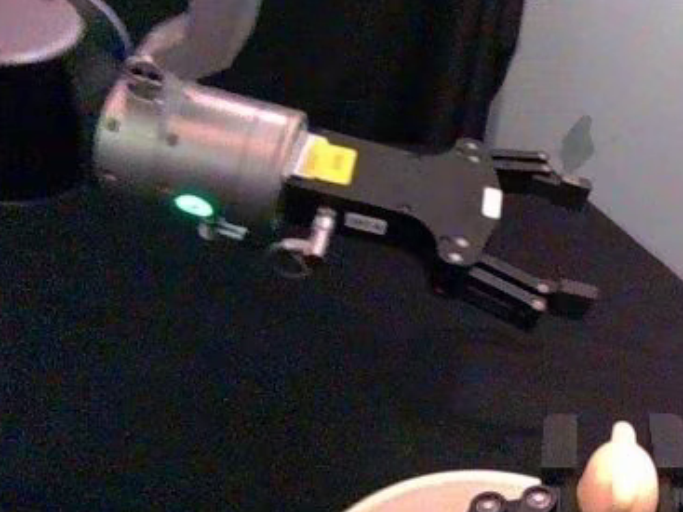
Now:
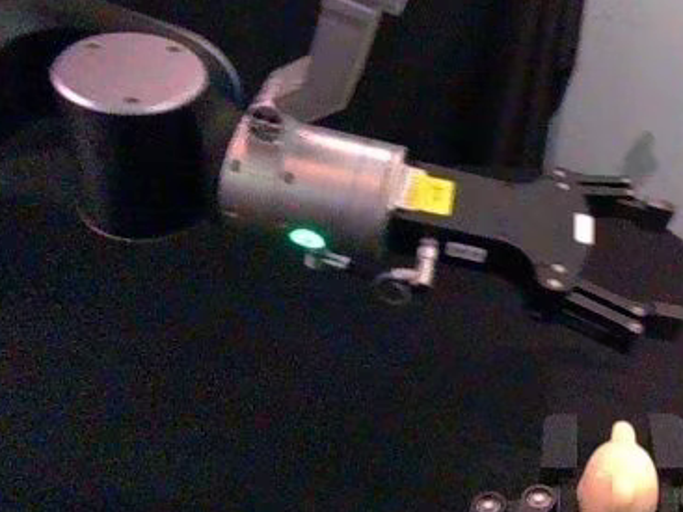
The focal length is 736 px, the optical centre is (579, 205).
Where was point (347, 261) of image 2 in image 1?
[243, 232]
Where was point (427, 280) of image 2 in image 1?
[320, 251]
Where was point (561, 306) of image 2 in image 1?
[463, 281]
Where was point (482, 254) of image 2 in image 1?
[383, 226]
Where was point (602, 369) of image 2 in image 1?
[520, 350]
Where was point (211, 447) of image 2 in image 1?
[88, 427]
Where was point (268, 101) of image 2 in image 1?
[147, 56]
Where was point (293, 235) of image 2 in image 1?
[179, 201]
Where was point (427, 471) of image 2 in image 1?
[324, 452]
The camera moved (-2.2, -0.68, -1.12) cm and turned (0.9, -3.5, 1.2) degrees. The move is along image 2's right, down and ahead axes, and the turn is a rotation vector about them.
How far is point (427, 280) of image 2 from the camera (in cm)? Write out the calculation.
Match in image 1: (320, 251)
Lens distortion: small
Without the rotation = (320, 251) rotated by (-0.9, 3.5, -1.2) degrees = (370, 266)
Shift in x = 370 - 427 = -57 px
Pixels from centre = 370 - 579 = -209 px
Depth = (focal length * move right - pixels from centre * move ahead) / shift = (736 * (-2.2) - (-209) * (-1.12)) / (-57) = (-1619.2 - 234.08) / (-57) = -1853.28 / (-57) = 32.5 cm
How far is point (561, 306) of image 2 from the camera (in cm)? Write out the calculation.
Match in image 1: (463, 281)
Lens distortion: small
Without the rotation = (463, 281) rotated by (-0.9, 3.5, -1.2) degrees = (510, 294)
Shift in x = 510 - 561 = -51 px
Pixels from centre = 510 - 579 = -69 px
Depth = (focal length * move right - pixels from centre * move ahead) / shift = (736 * (-2.2) - (-69) * (-1.12)) / (-51) = (-1619.2 - 77.28) / (-51) = -1696.48 / (-51) = 33.3 cm
